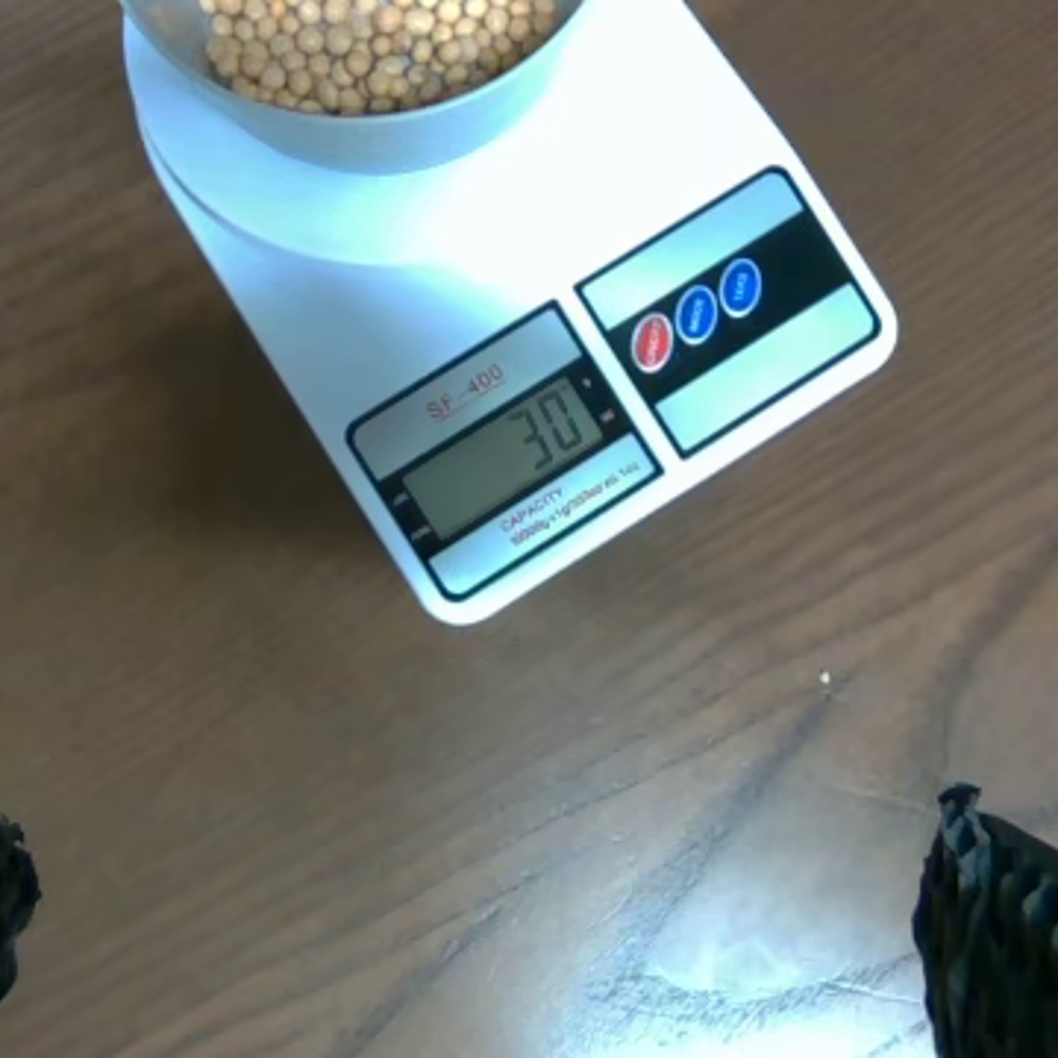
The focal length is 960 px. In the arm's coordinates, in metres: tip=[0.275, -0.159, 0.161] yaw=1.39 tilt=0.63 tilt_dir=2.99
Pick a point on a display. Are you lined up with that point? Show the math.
Display: pixel (542, 430)
Where the gripper would land if it went straight down: (489, 762)
Error right in the image ≈ 0.013 m
Error up in the image ≈ 0.088 m
Image right, in the arm's axes = (cos(yaw), sin(yaw)) = (cos(1.39), sin(1.39)) = (0.180, 0.984)
Image up, in the arm's axes = (-sin(yaw), cos(yaw)) = (-0.984, 0.180)
Move = error right × image right + error up × image up = 0.013 × (0.180, 0.984) + 0.088 × (-0.984, 0.180) = (-0.084, 0.029) m
New position = tip + move = (0.275, -0.159) + (-0.084, 0.029) = (0.191, -0.130) m
Length of the move = √((-0.084)² + 0.029²) = 0.089 m
Lined up (within 0.02 m)? 0.089 ≥ 0.02, so no
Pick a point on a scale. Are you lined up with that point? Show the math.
Scale: pixel (553, 312)
Where the gripper would land if it went straight down: (489, 762)
Error right in the image ≈ 0.016 m
Error up in the image ≈ 0.119 m
Image right, in the arm's axes = (cos(yaw), sin(yaw)) = (cos(1.39), sin(1.39)) = (0.180, 0.984)
Image up, in the arm's axes = (-sin(yaw), cos(yaw)) = (-0.984, 0.180)
Move = error right × image right + error up × image up = 0.016 × (0.180, 0.984) + 0.119 × (-0.984, 0.180) = (-0.114, 0.037) m
New position = tip + move = (0.275, -0.159) + (-0.114, 0.037) = (0.161, -0.122) m
Length of the move = √((-0.114)² + 0.037²) = 0.120 m
Lined up (within 0.02 m)? 0.120 ≥ 0.02, so no
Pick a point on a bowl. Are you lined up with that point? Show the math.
Bowl: pixel (404, 142)
Where the gripper would land if it went straight down: (489, 762)
Error right in the image ≈ -0.021 m
Error up in the image ≈ 0.142 m
Image right, in the arm's axes = (cos(yaw), sin(yaw)) = (cos(1.39), sin(1.39)) = (0.180, 0.984)
Image up, in the arm's axes = (-sin(yaw), cos(yaw)) = (-0.984, 0.180)
Move = error right × image right + error up × image up = -0.021 × (0.180, 0.984) + 0.142 × (-0.984, 0.180) = (-0.144, 0.005) m
New position = tip + move = (0.275, -0.159) + (-0.144, 0.005) = (0.131, -0.154) m
Length of the move = √((-0.144)² + 0.005²) = 0.144 m
Lined up (within 0.02 m)? 0.144 ≥ 0.02, so no
